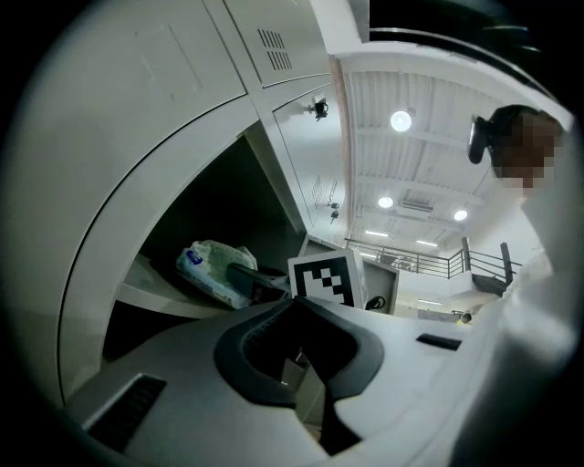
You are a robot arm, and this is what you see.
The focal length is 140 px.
Query: The surface at (387, 127) is how far from the camera? In feet, please. No need to be exact.
Result: Somewhere near 8 feet.
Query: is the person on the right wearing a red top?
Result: No, the person's top is white.
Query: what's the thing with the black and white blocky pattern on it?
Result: It's a square fiducial marker, like an ArUco or AprilTag.
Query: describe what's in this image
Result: A fisheye wrist view shows a gripper in front of grey lockers, one of them open with a plastic packet inside, with a person in white on the right under a high lit ceiling.
Query: Let me know the depth of the surface at (308, 186). In feet, please. No need to be exact.
Result: Roughly 1 foot.
